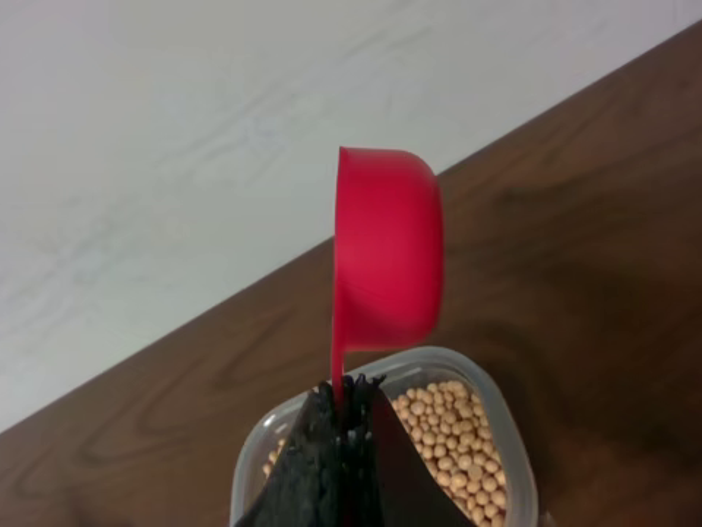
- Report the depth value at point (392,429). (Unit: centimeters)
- Around 7.6 cm.
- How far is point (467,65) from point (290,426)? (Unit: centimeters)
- Around 31.8 cm.
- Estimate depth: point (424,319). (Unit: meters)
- Around 0.099 m.
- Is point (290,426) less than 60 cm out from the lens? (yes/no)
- Yes.
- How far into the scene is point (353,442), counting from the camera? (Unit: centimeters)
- Around 7.7 cm.
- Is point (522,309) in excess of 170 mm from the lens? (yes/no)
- Yes.
